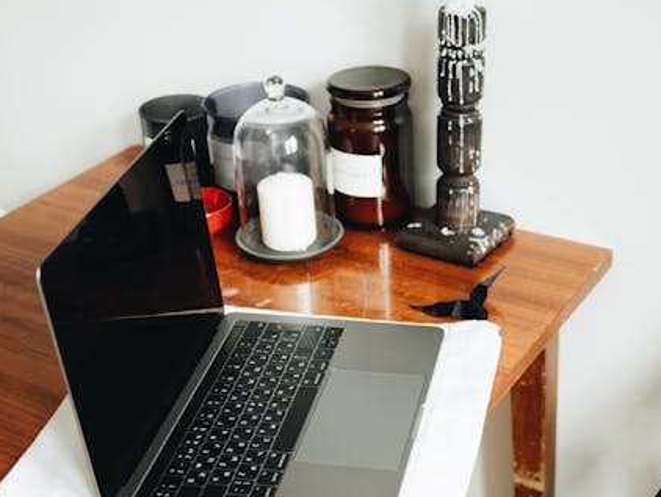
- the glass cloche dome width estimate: 0.09 metres
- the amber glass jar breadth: 0.08 metres
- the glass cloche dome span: 0.18 metres
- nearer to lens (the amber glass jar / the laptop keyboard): the laptop keyboard
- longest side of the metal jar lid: 0.08 metres
